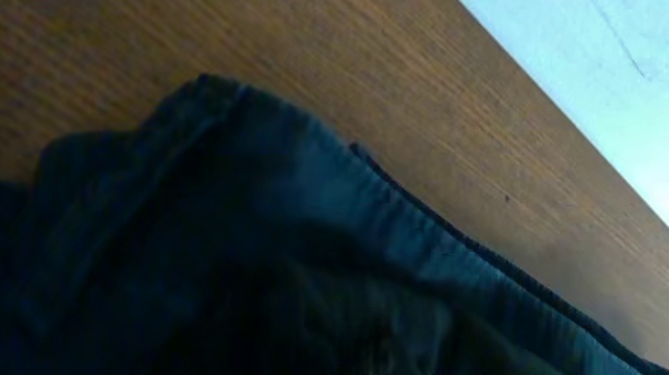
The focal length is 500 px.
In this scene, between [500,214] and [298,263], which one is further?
[500,214]

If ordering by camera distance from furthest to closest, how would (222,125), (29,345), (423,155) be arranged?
(423,155)
(222,125)
(29,345)

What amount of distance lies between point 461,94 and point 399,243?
6.4 cm

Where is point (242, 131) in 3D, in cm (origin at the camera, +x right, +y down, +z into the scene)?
(-2.1, -1.3, 11.9)

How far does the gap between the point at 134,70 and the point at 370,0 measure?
0.249 feet

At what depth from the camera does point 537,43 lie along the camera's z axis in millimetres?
183

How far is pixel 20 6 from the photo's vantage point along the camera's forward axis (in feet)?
0.34

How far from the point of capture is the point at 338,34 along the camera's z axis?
5.75 inches

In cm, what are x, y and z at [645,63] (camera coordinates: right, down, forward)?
(11.4, -4.6, 17.0)

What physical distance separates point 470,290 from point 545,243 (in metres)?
0.05

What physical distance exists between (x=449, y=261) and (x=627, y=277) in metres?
0.13

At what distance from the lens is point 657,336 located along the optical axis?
0.757ft

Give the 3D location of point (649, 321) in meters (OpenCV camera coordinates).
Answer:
(0.156, 0.066, 0.229)

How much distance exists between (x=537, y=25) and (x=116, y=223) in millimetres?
155

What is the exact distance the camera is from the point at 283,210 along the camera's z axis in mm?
124

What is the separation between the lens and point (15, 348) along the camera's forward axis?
9.6 centimetres

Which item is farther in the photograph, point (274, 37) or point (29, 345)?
point (274, 37)

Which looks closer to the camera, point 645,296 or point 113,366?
point 113,366

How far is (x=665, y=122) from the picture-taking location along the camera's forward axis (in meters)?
0.19

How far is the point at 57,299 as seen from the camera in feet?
0.32

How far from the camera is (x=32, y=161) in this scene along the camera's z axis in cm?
10.3

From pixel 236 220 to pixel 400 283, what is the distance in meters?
0.05

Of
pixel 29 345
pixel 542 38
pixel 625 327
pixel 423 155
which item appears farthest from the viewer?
pixel 625 327
